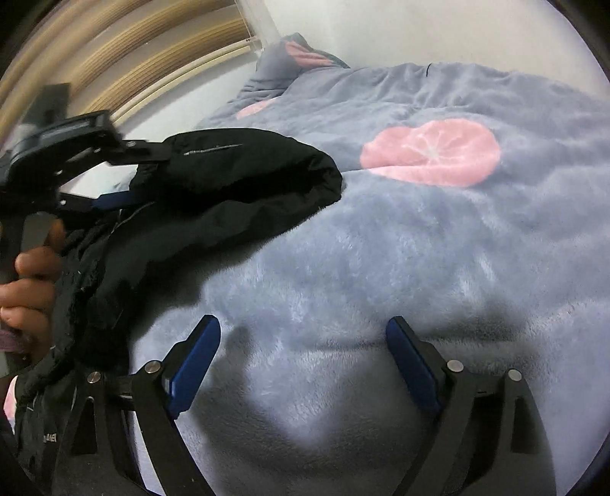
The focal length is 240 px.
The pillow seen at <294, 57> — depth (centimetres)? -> 50.5 centimetres.
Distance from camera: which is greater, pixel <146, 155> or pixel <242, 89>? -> Pixel <242, 89>.
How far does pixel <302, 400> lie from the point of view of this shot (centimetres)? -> 8.0 centimetres.
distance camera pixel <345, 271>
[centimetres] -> 11.7 centimetres.
